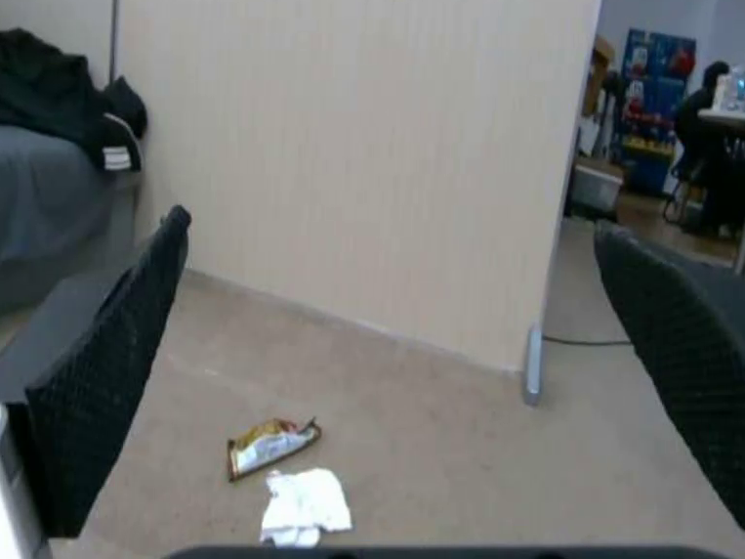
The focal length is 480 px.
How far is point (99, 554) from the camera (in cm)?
61.9
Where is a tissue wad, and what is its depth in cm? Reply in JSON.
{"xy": [274, 441], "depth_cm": 83.1}
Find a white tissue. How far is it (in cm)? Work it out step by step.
Location: (307, 506)
Edges: (267, 507), (348, 507)
Apparent span = 348 − 267 = 81 px
Actual span ≈ 12.6 cm
Distance from the camera = focal length × actual span ÷ apparent span = 480 × 12.6 ÷ 81 = 74.7 cm
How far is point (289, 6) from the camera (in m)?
1.294
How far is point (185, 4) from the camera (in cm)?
135.2
